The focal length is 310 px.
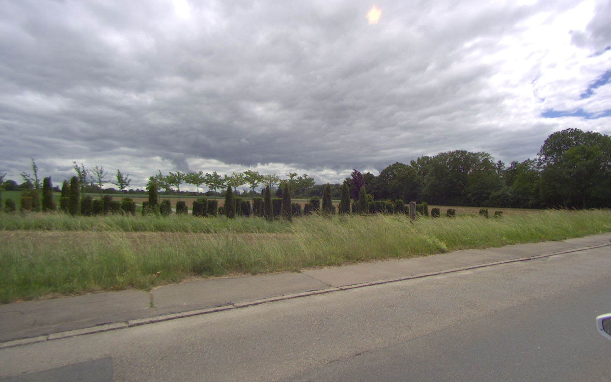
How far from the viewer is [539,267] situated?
741 centimetres

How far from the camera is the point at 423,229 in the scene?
1068 cm

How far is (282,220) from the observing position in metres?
17.6

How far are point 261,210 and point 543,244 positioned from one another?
55.4 feet

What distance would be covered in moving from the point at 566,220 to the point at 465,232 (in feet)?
27.4

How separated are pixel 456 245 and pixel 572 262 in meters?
2.83

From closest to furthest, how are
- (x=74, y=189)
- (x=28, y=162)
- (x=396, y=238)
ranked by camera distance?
1. (x=396, y=238)
2. (x=74, y=189)
3. (x=28, y=162)

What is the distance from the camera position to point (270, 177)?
27629mm

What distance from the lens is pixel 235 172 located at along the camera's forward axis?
27544 millimetres

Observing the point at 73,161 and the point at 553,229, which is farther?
the point at 73,161

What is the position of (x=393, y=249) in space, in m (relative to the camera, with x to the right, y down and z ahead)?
(2.42, 1.52, 8.86)

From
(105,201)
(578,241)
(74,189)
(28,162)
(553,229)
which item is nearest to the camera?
(578,241)

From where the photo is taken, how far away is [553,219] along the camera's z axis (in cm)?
1508

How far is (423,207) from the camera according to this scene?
84.0ft

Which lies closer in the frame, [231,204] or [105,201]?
[231,204]

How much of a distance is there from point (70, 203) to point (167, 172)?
8.73 metres

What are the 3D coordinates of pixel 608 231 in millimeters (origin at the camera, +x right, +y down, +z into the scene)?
(14576, 1801, 15178)

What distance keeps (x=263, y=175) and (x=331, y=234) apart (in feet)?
62.4

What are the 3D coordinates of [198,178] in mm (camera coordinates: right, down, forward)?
(-9469, -1212, 27146)

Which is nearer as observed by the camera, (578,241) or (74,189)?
(578,241)

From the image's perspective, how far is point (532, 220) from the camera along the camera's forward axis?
46.3 feet

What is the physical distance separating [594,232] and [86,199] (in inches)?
1291

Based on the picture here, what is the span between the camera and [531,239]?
12.0m
